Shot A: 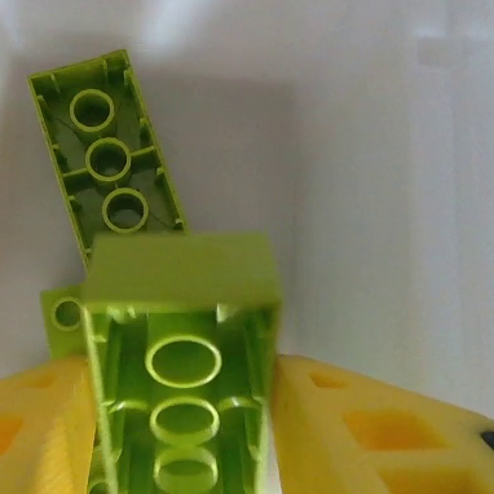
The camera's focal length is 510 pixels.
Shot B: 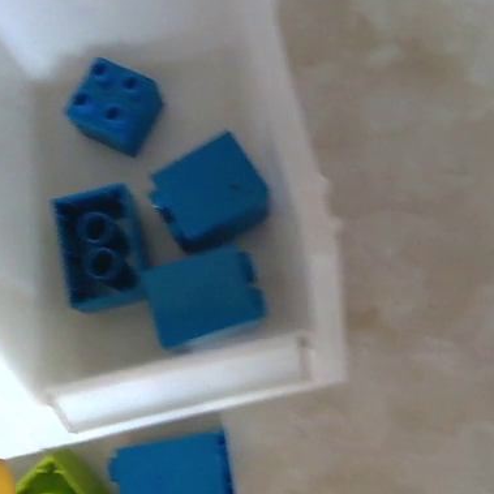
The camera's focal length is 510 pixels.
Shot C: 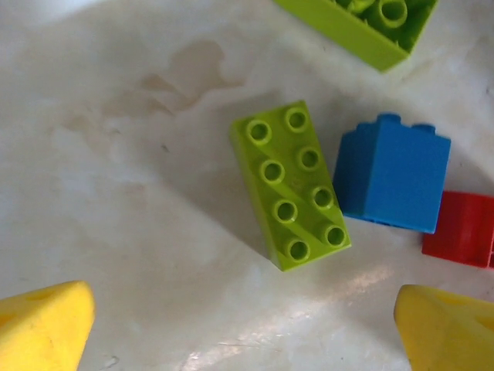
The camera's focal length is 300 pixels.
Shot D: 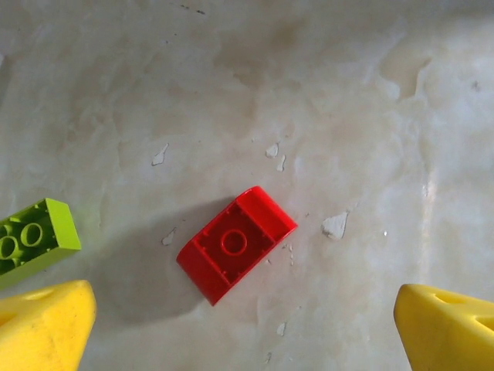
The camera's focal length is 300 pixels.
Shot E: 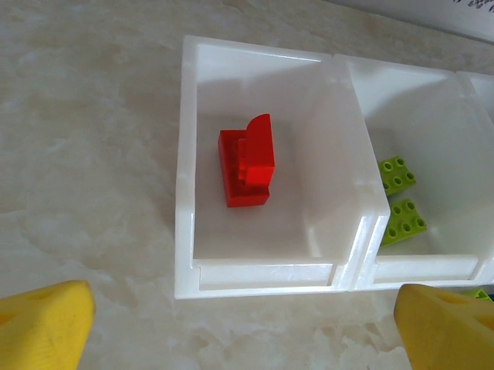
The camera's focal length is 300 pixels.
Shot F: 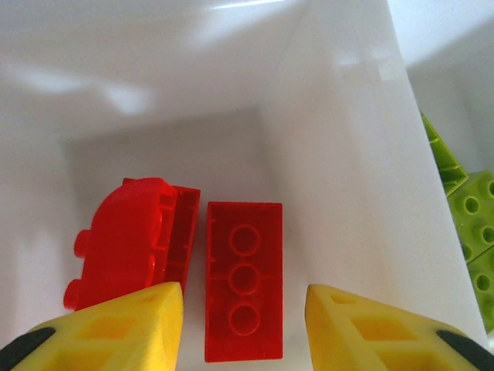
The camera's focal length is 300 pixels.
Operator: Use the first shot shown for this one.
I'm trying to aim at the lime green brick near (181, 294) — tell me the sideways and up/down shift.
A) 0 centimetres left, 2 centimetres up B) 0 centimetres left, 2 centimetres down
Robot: A
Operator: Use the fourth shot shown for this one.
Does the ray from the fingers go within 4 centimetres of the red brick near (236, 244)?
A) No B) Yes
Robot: B
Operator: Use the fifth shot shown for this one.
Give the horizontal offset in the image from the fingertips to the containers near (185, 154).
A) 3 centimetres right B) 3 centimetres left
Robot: B
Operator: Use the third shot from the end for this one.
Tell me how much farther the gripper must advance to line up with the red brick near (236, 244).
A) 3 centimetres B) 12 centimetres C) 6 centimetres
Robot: C
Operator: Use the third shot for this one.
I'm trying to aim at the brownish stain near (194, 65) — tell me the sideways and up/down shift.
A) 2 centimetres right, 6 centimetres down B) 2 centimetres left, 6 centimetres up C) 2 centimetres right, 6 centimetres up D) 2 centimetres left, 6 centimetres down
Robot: B
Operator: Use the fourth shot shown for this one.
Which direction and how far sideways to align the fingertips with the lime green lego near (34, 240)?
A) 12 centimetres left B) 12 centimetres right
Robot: A
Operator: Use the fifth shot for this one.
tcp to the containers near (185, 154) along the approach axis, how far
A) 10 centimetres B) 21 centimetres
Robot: A
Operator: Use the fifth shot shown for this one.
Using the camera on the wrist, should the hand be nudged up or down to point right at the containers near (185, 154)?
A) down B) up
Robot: B
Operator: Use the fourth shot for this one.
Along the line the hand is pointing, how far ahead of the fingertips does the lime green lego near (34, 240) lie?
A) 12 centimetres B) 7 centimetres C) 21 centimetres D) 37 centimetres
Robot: B
